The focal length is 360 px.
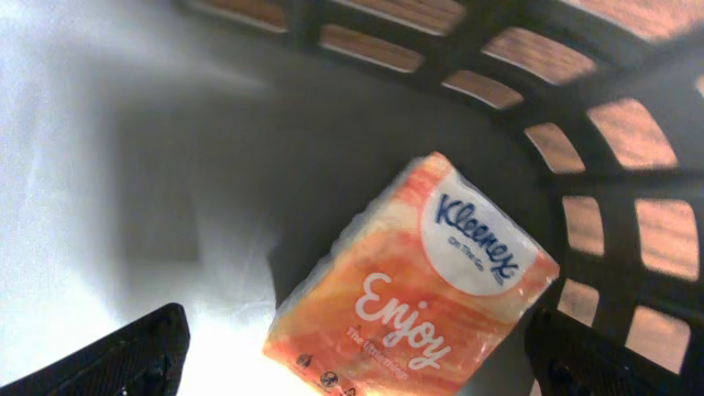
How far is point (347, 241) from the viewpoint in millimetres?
98

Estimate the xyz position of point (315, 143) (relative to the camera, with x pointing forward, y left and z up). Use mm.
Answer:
(112, 12, 17)

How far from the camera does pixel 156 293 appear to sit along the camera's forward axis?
0.112 metres

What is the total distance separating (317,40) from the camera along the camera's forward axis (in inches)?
3.65

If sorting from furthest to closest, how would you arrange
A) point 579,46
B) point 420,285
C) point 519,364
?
point 519,364 > point 420,285 > point 579,46

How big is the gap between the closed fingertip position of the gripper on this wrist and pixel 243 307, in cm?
4.0

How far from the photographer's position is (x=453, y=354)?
0.314ft

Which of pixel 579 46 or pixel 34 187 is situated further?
pixel 34 187

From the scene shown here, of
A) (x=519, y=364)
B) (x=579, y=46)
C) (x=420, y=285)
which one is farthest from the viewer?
(x=519, y=364)

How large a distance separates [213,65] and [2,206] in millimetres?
74

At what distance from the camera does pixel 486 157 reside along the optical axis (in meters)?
0.112

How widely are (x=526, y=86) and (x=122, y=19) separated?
4.34 inches

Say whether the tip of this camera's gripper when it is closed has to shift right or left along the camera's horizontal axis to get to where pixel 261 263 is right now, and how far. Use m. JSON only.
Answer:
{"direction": "left", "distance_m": 0.029}

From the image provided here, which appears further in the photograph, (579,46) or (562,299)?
(562,299)

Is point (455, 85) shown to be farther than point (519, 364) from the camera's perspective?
No

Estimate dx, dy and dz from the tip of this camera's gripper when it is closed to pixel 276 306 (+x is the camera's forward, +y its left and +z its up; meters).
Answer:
(0.021, 0.025, -0.002)

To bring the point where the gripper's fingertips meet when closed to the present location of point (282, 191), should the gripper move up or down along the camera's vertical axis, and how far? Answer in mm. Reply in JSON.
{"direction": "up", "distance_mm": 36}

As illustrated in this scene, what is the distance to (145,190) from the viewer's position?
108mm

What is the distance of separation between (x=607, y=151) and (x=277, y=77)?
9.0 cm

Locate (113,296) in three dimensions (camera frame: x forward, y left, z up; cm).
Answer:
(11.0, 7.5, -3.1)

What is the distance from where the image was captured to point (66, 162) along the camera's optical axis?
105mm

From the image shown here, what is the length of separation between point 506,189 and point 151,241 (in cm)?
11.2

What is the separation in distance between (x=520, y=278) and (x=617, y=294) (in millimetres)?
25

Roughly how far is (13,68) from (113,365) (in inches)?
3.57

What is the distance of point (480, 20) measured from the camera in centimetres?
6.8

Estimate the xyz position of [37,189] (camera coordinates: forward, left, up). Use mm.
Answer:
(105, 94, 3)

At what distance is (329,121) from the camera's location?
0.364ft
